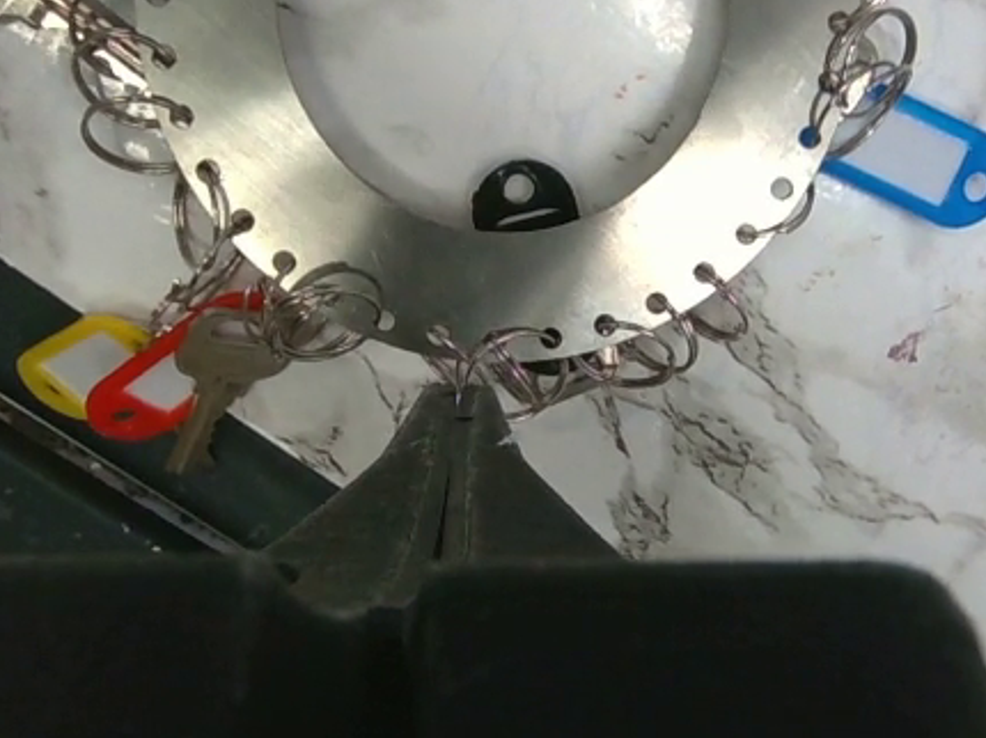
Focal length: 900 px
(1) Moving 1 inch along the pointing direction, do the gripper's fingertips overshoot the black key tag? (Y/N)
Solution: N
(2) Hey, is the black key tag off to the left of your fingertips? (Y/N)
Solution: N
